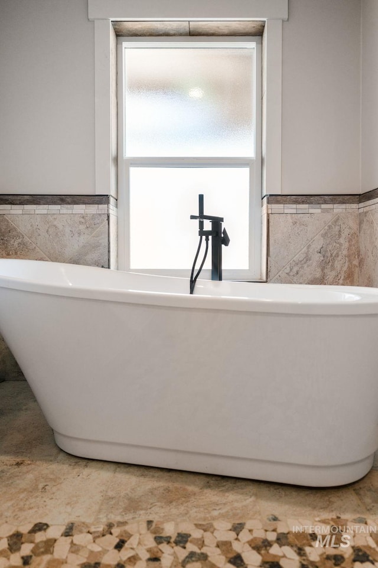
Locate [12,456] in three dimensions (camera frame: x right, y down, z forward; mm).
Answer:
(-645, 628, 1504)

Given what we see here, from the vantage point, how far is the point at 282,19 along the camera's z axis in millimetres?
2318

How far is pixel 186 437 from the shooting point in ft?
4.41

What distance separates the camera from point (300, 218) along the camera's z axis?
2.35 metres

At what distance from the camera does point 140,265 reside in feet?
8.54

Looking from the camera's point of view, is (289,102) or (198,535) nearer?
(198,535)

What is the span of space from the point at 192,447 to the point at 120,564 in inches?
17.1

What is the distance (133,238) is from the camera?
2.59 metres

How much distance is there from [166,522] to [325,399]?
22.0 inches

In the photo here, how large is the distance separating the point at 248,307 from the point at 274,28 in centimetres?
193

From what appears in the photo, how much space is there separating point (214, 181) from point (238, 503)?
1.88m

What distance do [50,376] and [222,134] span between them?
5.99 feet

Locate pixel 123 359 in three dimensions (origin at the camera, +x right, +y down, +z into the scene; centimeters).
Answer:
(-20, 24, 129)

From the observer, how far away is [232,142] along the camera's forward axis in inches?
101

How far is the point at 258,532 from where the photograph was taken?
3.56 feet

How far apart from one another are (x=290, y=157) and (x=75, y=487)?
197 centimetres

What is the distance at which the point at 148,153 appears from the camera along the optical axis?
2.57m

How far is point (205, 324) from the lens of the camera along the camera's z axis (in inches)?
47.4

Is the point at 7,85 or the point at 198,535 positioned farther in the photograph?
the point at 7,85

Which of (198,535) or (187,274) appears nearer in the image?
(198,535)

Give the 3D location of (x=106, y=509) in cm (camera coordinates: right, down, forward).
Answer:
(-24, 65, 119)
